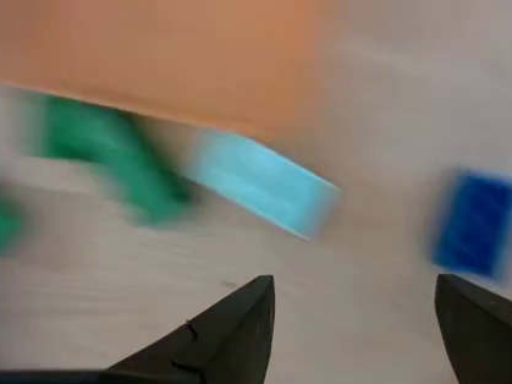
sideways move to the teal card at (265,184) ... left 4cm
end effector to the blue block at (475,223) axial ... 9cm
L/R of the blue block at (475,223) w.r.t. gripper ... right
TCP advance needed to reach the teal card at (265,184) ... 10cm
